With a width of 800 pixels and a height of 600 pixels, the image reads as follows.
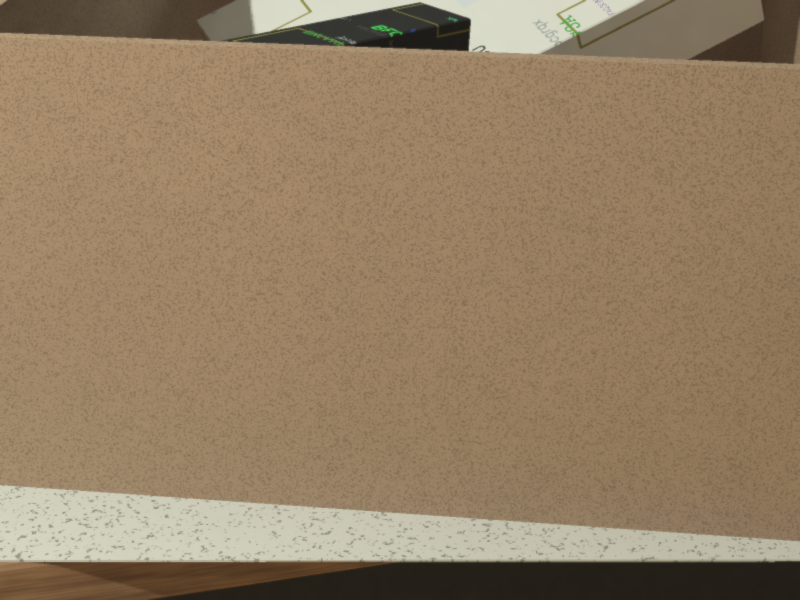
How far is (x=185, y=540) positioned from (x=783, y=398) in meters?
0.274

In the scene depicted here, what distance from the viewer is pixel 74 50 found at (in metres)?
0.749

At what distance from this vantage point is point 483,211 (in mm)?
754

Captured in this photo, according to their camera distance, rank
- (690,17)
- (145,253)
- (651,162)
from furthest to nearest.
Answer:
(690,17) > (145,253) > (651,162)

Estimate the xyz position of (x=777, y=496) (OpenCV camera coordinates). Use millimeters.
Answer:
(169, 88, 790)

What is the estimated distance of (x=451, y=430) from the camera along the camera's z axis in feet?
2.619

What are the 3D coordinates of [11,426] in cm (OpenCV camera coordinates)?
(-18.3, 5.9, 82.8)

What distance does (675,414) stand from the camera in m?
0.781

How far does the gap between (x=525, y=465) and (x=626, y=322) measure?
0.278ft

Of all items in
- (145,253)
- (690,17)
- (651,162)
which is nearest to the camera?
(651,162)

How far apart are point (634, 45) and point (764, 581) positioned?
3.325ft

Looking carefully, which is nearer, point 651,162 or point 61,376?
point 651,162

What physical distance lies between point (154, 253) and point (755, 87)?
270 mm

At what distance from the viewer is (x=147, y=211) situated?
2.541 ft

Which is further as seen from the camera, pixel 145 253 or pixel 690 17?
pixel 690 17

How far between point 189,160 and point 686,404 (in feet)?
0.797

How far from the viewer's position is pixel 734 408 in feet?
2.545

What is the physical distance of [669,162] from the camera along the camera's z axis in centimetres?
73.5

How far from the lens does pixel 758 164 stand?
0.730 meters

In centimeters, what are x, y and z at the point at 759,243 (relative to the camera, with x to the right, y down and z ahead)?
(15.2, -2.4, 74.4)

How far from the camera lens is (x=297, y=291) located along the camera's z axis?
0.781 metres

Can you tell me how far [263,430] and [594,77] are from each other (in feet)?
0.740
